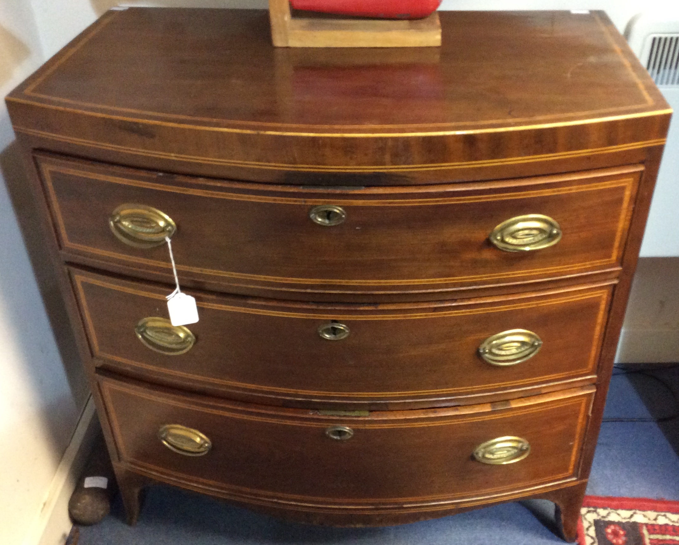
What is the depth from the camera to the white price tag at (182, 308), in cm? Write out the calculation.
Edge pixels: (179, 292), (179, 325)
Actual size across the view: about 4.7 cm
Size in pixels = 325 - 292 = 33 px
Focal length: about 650 px
Distance = focal length * actual size / size in pixels = 650 * 4.7 / 33 = 92.6 cm
